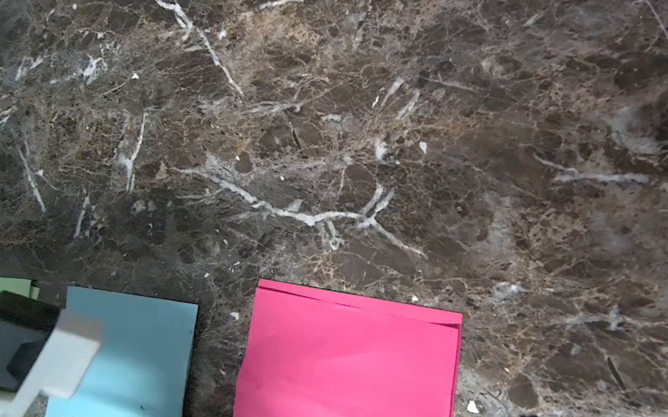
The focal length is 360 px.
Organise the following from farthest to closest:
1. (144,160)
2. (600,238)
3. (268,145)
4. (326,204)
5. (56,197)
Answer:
(56,197) > (144,160) > (268,145) > (326,204) > (600,238)

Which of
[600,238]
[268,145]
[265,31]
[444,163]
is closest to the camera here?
[600,238]

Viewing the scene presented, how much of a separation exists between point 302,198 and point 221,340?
119 millimetres

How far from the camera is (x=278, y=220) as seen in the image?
28.1 cm

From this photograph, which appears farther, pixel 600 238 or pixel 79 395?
pixel 79 395

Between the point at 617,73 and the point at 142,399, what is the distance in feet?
1.319

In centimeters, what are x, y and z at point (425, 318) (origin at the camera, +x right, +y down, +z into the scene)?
(6.0, 6.7, 22.8)

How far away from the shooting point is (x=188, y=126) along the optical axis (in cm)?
33.2

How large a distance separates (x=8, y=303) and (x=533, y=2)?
326 mm

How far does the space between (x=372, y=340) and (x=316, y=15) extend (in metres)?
0.239

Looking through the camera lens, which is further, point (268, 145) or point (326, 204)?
point (268, 145)

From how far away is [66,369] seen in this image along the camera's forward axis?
0.166m

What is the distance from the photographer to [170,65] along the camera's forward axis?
0.353 m

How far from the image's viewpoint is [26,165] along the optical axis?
40.6cm

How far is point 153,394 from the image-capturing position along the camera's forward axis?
29.4 centimetres

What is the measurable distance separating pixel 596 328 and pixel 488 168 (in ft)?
0.348

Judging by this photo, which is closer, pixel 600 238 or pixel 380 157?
pixel 600 238

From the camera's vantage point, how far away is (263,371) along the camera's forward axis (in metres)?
0.264

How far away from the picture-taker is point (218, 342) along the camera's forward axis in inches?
11.12

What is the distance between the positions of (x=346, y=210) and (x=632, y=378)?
19.1 cm

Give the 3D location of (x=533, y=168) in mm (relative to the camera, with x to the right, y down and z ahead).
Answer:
(125, -23, 220)

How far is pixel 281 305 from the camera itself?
0.268 m

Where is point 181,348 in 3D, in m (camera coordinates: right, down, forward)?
(-0.119, 0.104, 0.292)
